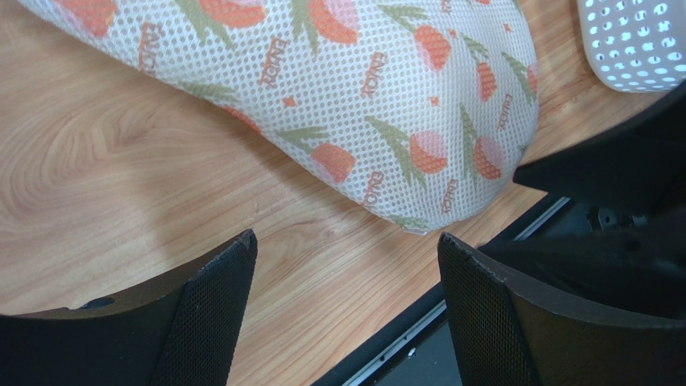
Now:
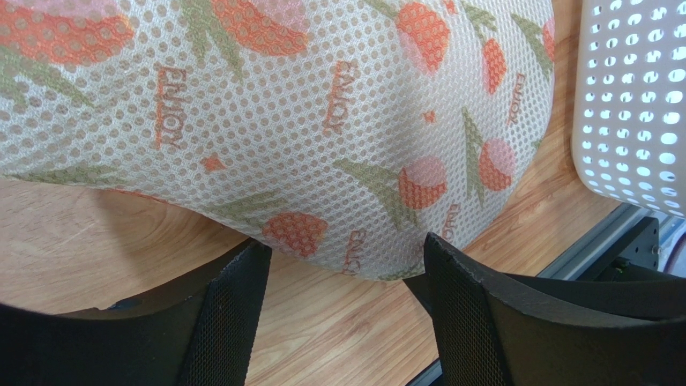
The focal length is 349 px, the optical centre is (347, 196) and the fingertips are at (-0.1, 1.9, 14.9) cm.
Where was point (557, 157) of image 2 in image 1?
[573, 64]
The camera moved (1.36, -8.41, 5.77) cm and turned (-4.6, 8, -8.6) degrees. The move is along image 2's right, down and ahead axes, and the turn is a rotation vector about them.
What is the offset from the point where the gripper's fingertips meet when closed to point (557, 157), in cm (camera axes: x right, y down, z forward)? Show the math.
In image 1: (573, 64)
Lens distortion: small
Without the rotation = (573, 64) rotated by (4.6, -8, 8.6) degrees = (532, 74)
Disparity in y = 74 - 157 = -83 px
Pixels from centre = 74 - 196 = -122 px
Depth = (focal length * move down - pixels from centre * move ahead) / disparity = (349 * (-8.41) - (-122) * 5.77) / (-83) = (-2935.09 - (-703.94)) / (-83) = -2231.15 / (-83) = 26.9 cm
Right of the camera ≈ 16.3 cm
Down from the camera ≈ -3.1 cm
From the fingertips = (right, down, depth) - fingertips = (16.3, -3.1, 26.9) - (-0.1, 1.9, 14.9) = (16.4, -5.0, 12.0) cm
Would closing now pinch that exact spot? no
